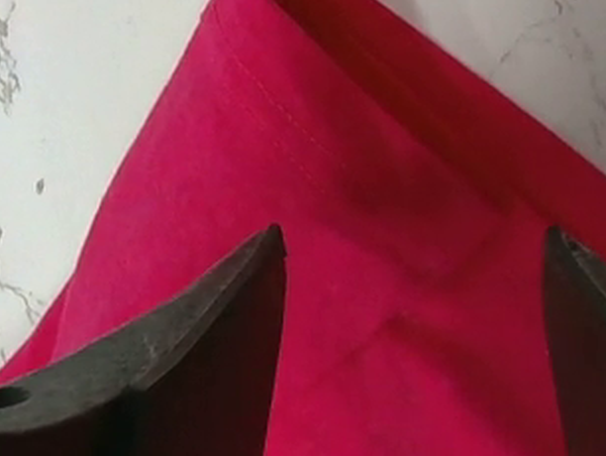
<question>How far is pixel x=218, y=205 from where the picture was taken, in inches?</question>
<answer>The camera is 7.5 in from pixel x=218, y=205.</answer>
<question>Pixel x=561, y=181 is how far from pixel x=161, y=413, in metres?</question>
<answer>Looks like 0.105 m.</answer>
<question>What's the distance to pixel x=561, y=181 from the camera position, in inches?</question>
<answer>The camera is 6.3 in from pixel x=561, y=181.</answer>
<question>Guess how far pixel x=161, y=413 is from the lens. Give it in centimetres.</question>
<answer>The camera is 8.7 cm from pixel x=161, y=413.</answer>
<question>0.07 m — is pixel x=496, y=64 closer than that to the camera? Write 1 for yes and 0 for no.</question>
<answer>0</answer>
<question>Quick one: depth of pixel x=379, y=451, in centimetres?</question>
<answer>It's about 18.6 cm away.</answer>
